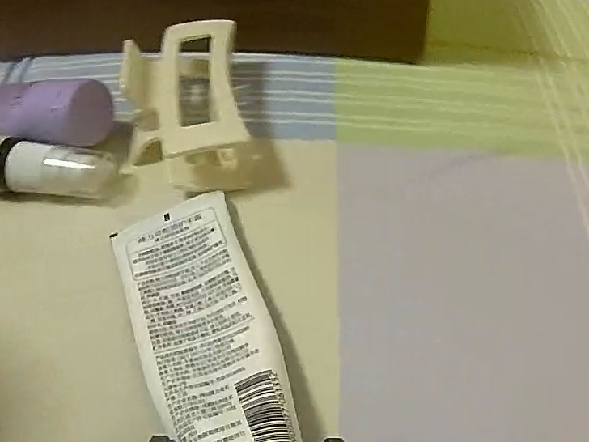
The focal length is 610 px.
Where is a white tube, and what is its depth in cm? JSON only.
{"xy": [202, 326], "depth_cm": 17.3}
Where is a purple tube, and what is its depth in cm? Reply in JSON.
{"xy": [45, 111], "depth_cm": 22.4}
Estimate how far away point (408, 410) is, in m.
0.180
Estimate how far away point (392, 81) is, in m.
0.256
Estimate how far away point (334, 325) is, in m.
0.198
